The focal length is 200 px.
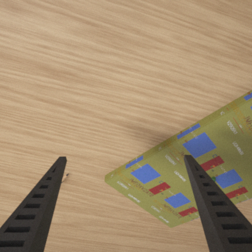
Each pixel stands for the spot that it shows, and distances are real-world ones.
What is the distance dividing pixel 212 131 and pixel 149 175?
0.09 meters

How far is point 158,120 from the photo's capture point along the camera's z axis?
7.96 inches

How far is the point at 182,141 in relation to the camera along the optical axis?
20.4 cm

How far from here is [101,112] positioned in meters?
0.20

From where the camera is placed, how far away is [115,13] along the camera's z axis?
0.14 meters

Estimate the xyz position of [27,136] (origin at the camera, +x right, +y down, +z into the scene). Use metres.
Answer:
(-0.106, 0.011, 0.216)

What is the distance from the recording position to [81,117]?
201mm

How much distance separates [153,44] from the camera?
15.8 cm

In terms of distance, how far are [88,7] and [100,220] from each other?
0.29m

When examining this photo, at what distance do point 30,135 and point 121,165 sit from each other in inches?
4.23

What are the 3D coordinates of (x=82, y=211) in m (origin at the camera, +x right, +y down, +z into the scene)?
(-0.066, 0.131, 0.306)

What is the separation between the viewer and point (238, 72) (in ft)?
0.56

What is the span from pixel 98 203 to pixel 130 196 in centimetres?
5.8

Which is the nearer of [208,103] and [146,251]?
[208,103]

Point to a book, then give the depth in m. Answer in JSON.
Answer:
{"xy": [223, 149], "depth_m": 0.211}

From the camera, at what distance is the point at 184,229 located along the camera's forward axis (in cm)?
33.5
